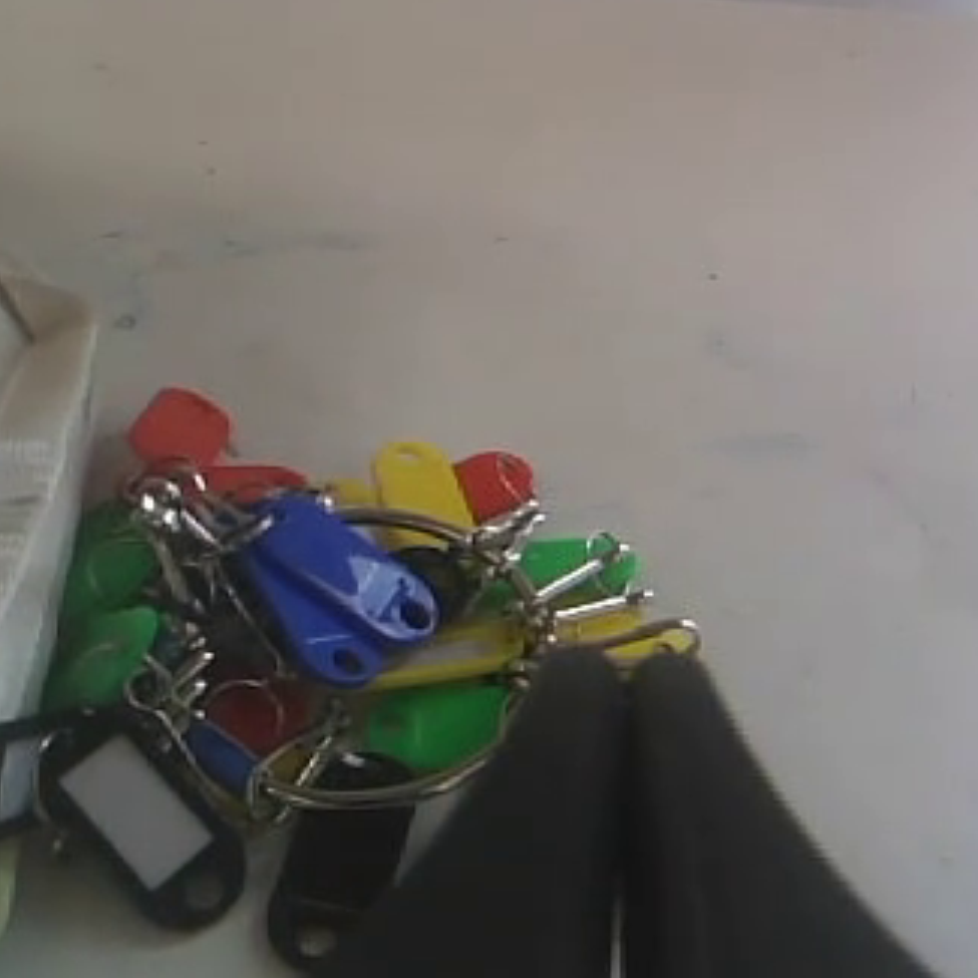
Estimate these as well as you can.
The real width of the key tags is roughly 39mm.
The camera is separated from the key tags by 334mm.
